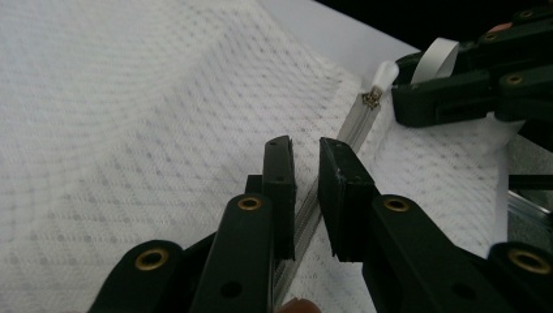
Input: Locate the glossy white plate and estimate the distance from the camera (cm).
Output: can't see any glossy white plate
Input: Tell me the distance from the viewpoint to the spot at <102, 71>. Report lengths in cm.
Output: approximately 13.4 cm
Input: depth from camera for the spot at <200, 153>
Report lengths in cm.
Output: approximately 12.4 cm
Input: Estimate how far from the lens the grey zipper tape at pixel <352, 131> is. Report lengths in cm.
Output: approximately 12.6 cm
